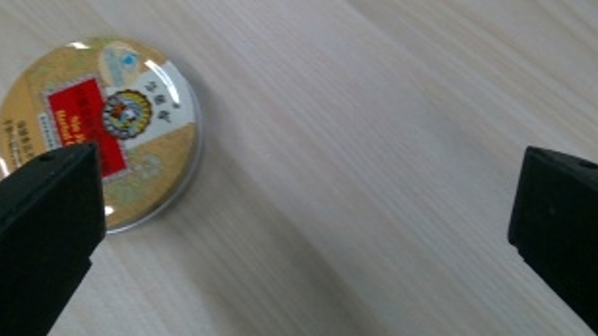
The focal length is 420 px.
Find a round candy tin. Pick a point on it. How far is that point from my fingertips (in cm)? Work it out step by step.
Where the fingertips would meet: pixel (296, 148), depth ~ 11.2 cm
Round candy tin: pixel (105, 94), depth ~ 14.6 cm
Forward = object depth - fingertip depth = 14.6 - 11.2 = 3.4 cm
Right of the fingertips ~ -6.3 cm
Down from the fingertips ~ -1.7 cm
Straight-line distance = sqrt(forward**2 + right**2 + down**2) = sqrt(3.4**2 + (-6.3)**2 + (-1.7)**2) = 7.4 cm
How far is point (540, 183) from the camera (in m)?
0.079
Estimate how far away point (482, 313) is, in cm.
14.6
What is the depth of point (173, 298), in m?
0.148
